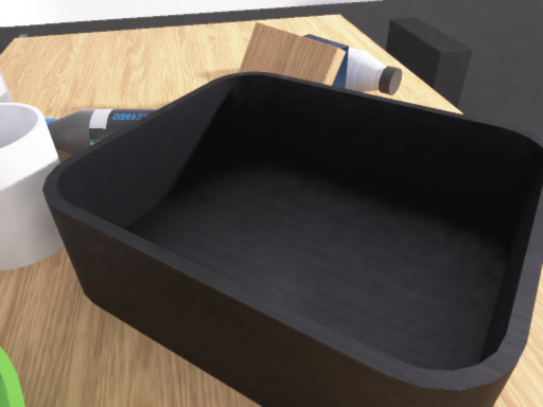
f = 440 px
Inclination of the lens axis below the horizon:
37°
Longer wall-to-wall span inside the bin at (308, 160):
0.241 meters
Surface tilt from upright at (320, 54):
30°
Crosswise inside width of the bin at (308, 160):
0.203 meters
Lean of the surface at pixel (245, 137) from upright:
0°
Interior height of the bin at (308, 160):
0.068 meters
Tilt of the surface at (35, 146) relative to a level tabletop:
90°
